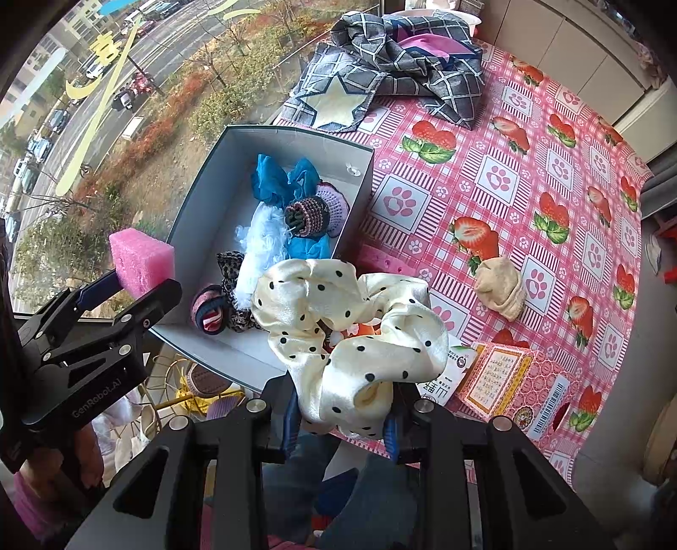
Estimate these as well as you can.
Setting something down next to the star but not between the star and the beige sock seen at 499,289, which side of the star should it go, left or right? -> left
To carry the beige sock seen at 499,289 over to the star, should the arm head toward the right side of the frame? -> no
